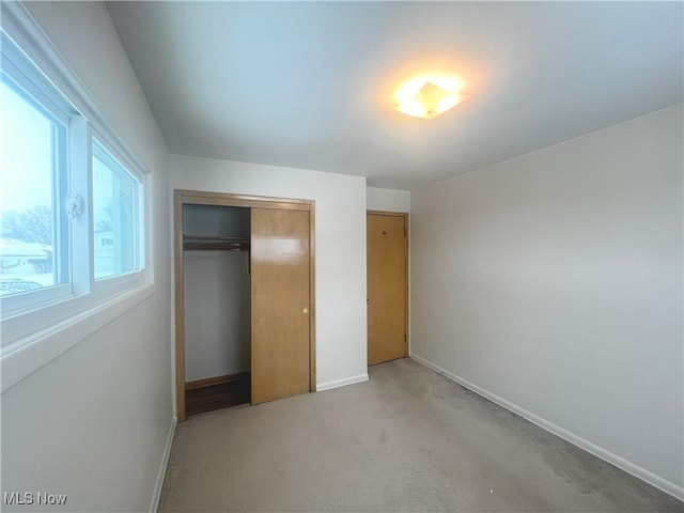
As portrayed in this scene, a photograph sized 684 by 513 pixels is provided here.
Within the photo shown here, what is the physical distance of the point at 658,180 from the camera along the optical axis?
176 centimetres

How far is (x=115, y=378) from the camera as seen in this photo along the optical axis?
106 cm

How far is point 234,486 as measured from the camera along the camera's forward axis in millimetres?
1770

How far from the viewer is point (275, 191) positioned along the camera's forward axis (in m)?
2.81

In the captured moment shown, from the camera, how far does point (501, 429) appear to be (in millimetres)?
2350

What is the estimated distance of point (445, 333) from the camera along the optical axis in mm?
3432

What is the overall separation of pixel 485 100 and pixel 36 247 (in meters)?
2.10

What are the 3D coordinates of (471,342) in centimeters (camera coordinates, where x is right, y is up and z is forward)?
(146, -97, 307)

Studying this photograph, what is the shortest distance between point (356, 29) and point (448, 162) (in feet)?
6.45

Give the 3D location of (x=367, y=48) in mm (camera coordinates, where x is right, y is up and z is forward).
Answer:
(111, 917, 1207)

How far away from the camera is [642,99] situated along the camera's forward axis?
1.63 metres

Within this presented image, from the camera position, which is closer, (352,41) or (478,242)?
(352,41)

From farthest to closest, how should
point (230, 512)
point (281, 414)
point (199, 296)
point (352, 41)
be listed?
point (199, 296) > point (281, 414) > point (230, 512) > point (352, 41)

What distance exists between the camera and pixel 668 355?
173 cm

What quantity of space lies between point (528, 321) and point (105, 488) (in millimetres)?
2989

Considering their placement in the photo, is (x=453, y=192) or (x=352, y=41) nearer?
(x=352, y=41)

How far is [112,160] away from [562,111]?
256 centimetres

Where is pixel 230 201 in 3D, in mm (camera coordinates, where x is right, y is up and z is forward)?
(-1074, 529, 2631)

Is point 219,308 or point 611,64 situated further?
point 219,308

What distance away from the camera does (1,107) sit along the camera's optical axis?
602 millimetres

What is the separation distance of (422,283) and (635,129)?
8.04 feet

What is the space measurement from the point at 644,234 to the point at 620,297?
46 centimetres

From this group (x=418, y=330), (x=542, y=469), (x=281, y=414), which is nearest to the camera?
(x=542, y=469)
